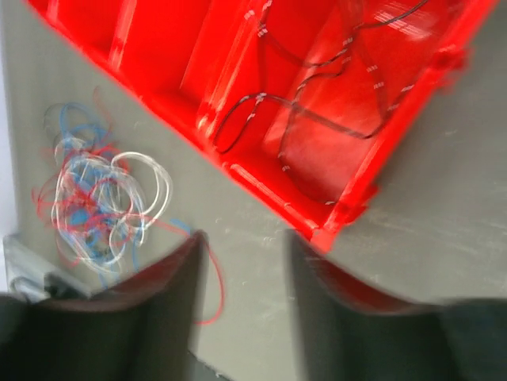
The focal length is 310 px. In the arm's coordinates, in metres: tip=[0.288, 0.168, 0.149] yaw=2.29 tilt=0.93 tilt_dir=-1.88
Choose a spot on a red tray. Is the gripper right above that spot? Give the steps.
Red tray: pixel (309, 154)
Spot straight below the gripper: (336, 203)
Error right in the picture ~ -0.027 m
Error up in the picture ~ 0.039 m
Picture right, in the arm's axes = (cos(yaw), sin(yaw)) = (cos(2.29), sin(2.29)) = (-0.659, 0.752)
Picture up, in the arm's axes = (-sin(yaw), cos(yaw)) = (-0.752, -0.659)
Move = error right * picture right + error up * picture up = -0.027 * (-0.659, 0.752) + 0.039 * (-0.752, -0.659) = (-0.012, -0.046) m
New position = tip + move = (0.288, 0.168) + (-0.012, -0.046) = (0.276, 0.122) m
Length of the move = sqrt((-0.012)**2 + (-0.046)**2) = 0.048 m
Lined up (within 0.02 m)? 0.048 >= 0.02, so no
